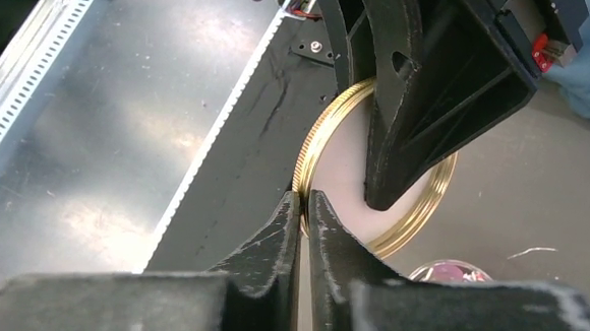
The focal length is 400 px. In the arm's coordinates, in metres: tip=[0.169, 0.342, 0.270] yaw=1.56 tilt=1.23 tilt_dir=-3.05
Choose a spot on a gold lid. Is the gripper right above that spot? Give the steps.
Gold lid: pixel (385, 245)
Where the gripper would land: (383, 257)
Gap right in the image ≈ 0.024 m
Gap up in the image ≈ -0.011 m (measured in the arm's xy plane; from this camera angle, the point appears above the landing spot)
Image right, in the arm's axes = (cos(yaw), sin(yaw)) = (cos(1.56), sin(1.56)) = (0.011, 1.000)
Image up, in the arm's axes = (-sin(yaw), cos(yaw)) = (-1.000, 0.011)
Move = gap right × image right + gap up × image up = 0.024 × (0.011, 1.000) + (-0.011) × (-1.000, 0.011) = (0.011, 0.024) m
Target = tip + move = (0.169, 0.342) + (0.011, 0.024) = (0.180, 0.366) m
Length of the move = √(0.011² + 0.024²) = 0.026 m
Lined up (within 0.02 m)? 0.026 ≥ 0.02, so no
